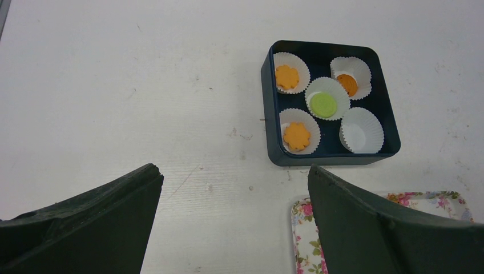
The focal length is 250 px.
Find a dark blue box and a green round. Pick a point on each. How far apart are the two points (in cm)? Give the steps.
Dark blue box: pixel (317, 53), depth ≈ 41.1 cm
Green round: pixel (323, 105), depth ≈ 40.8 cm
Difference across the image ≈ 8.8 cm
Depth difference = 41.1 − 40.8 = 0.3 cm
Total distance = √(difference across the image² + depth difference²) = √(8.8² + 0.3²) = 8.8 cm
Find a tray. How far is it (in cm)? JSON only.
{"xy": [442, 204], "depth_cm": 39.5}
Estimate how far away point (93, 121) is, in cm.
34.9
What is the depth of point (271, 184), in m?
0.36
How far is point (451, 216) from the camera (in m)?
0.39
